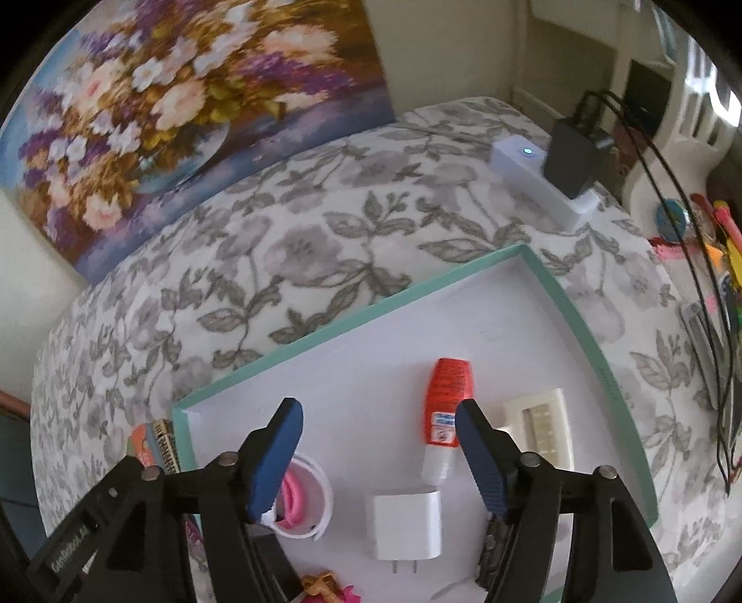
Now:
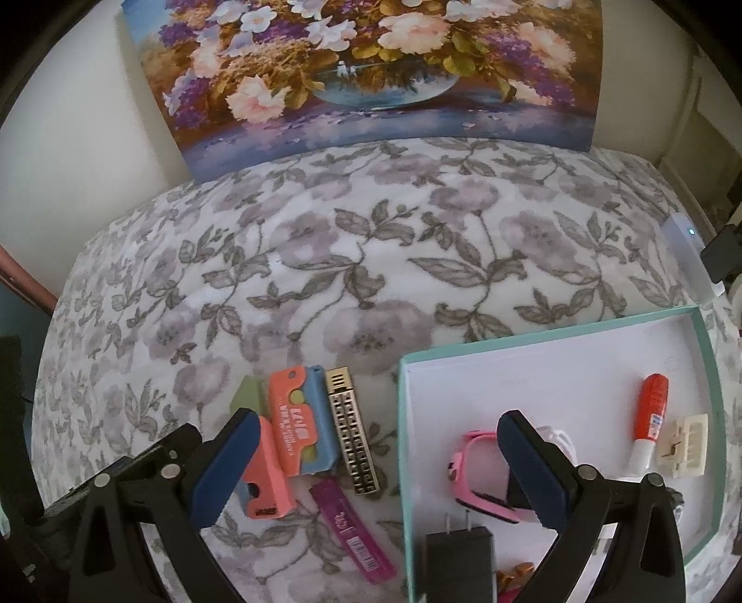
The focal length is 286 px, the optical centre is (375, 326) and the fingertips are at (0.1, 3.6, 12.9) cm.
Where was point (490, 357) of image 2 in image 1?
[242, 388]
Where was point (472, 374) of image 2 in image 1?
[234, 406]
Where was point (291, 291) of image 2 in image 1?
[141, 368]
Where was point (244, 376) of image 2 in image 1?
[128, 437]
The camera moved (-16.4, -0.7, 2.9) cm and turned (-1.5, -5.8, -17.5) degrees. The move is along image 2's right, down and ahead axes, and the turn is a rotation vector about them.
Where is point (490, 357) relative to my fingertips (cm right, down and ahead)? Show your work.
In image 1: (242, 388)
Lens distortion: too large to triangulate
Estimated depth ≈ 17.3 cm
Right of the camera ≈ 7.4 cm
Down from the camera ≈ 2.0 cm
From the fingertips = (right, down, depth) - fingertips = (7.4, 2.0, 17.3) - (0.1, 3.6, 12.9) = (7.3, -1.6, 4.4) cm
Between the fingers? no
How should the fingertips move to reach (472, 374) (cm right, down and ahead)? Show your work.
In image 1: (234, 406)
Lens distortion: too large to triangulate
Estimated depth ≈ 17.6 cm
Right of the camera ≈ 6.3 cm
Down from the camera ≈ 3.1 cm
From the fingertips = (right, down, depth) - fingertips = (6.3, 3.1, 17.6) - (0.1, 3.6, 12.9) = (6.2, -0.5, 4.7) cm
Between the fingers? no
